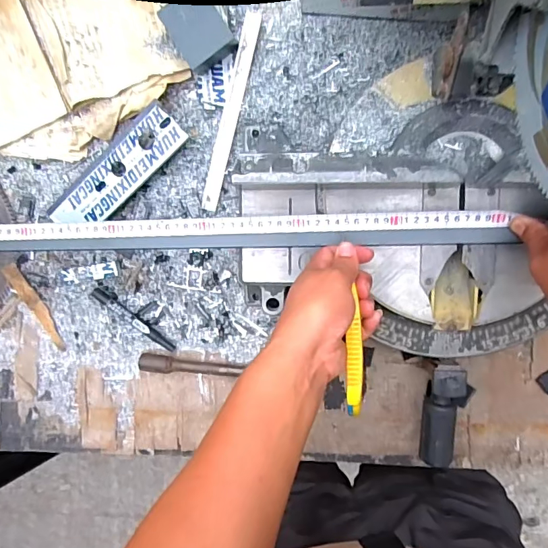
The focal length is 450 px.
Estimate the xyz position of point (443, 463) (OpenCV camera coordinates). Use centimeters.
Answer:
(19.8, 22.2, 52.5)

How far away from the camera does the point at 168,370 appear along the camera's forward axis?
23.21 inches

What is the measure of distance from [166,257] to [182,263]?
0.024 metres

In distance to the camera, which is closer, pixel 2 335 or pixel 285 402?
pixel 285 402

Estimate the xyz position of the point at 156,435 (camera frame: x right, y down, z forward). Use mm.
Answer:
(-159, 218, 607)

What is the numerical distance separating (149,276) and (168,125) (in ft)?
0.641

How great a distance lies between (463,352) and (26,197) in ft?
1.966

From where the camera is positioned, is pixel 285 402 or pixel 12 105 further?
pixel 12 105

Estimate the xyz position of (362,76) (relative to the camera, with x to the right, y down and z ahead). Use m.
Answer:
(0.105, -0.233, 0.531)

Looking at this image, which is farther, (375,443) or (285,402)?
(375,443)

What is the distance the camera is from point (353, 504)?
573mm

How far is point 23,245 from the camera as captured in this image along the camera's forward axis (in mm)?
510

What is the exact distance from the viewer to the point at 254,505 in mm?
301

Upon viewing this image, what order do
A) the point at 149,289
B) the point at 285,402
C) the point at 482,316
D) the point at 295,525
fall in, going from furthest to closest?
the point at 149,289 > the point at 295,525 > the point at 482,316 > the point at 285,402

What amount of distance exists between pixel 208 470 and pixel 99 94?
486 millimetres

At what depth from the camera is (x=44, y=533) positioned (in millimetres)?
1363

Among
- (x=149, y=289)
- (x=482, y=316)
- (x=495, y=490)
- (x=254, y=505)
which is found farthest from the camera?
(x=495, y=490)

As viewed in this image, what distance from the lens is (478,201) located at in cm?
47.5

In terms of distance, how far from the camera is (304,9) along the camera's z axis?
0.538 meters

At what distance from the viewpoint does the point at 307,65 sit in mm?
541

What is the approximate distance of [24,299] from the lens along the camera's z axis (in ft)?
2.029

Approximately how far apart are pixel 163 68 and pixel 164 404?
0.431 metres

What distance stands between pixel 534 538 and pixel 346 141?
1360 mm
